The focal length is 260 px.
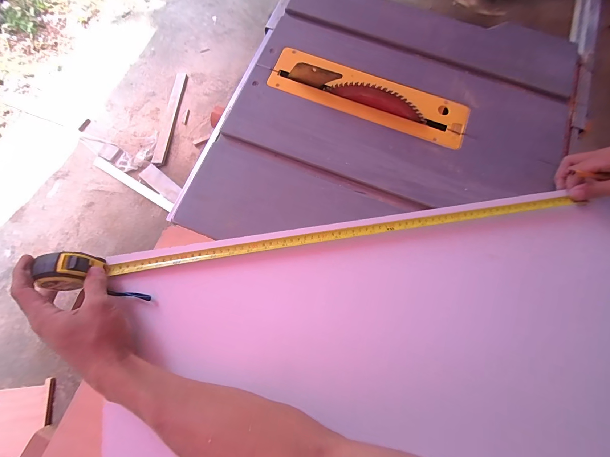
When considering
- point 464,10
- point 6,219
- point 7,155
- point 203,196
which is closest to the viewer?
point 203,196

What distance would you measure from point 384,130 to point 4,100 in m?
2.62

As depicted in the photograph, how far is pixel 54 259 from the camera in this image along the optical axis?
313 mm

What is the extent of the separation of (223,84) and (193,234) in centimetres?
148.4

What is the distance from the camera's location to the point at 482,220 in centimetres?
37.7

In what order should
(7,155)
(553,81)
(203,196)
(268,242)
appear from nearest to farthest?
(268,242)
(203,196)
(553,81)
(7,155)

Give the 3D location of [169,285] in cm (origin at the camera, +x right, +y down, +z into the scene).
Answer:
(-18.7, 7.9, 35.9)

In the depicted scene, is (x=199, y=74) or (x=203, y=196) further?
(x=199, y=74)

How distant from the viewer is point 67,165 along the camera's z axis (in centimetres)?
142.3

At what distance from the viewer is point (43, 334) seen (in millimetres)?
281

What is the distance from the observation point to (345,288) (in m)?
0.38

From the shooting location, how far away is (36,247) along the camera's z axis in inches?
51.05

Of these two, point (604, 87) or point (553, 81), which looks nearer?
point (553, 81)

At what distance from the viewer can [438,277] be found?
38.6 cm

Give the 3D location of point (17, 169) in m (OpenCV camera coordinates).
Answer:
(-1.676, -0.346, 1.510)

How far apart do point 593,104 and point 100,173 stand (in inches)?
106.40

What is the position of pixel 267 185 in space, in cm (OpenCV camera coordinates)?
(-6.1, -7.1, 42.6)

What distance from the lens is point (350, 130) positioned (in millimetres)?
450

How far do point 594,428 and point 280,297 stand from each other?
1.322 ft

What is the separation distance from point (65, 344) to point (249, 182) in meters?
0.30

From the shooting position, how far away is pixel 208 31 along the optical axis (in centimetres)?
176.1

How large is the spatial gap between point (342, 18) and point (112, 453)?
0.80 meters

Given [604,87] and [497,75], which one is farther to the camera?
[604,87]
